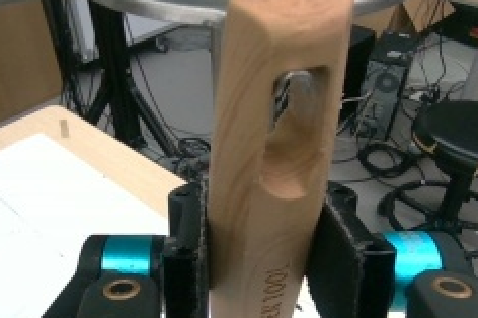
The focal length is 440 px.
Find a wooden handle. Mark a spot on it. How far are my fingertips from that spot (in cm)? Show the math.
Where the fingertips would meet: at (247, 225), depth: about 11.2 cm
Wooden handle: at (286, 37), depth: about 6.7 cm
Forward = object depth - fingertip depth = 6.7 - 11.2 = -4.5 cm
Right of the fingertips: about 0.3 cm
Down from the fingertips: about -3.1 cm
Total distance = sqrt(forward^2 + right^2 + down^2) = sqrt((-4.5)^2 + 0.3^2 + (-3.1)^2) = 5.5 cm
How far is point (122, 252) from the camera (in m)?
0.084
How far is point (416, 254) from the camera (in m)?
0.082
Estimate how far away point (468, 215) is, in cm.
145.7
